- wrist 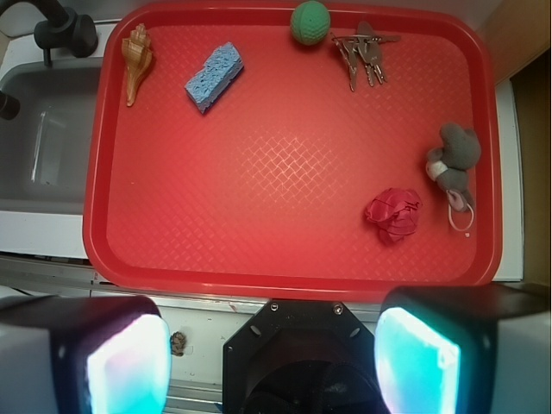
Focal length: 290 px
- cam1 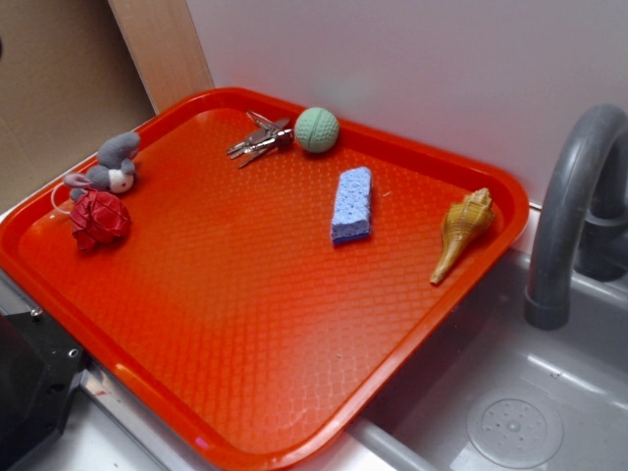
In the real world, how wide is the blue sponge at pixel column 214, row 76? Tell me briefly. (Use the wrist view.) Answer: It measures about 3 cm.
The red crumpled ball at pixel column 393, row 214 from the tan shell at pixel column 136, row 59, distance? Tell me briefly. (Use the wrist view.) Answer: Roughly 30 cm in a straight line.
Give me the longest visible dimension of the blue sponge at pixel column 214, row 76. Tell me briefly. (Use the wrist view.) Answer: I'd say 7 cm.
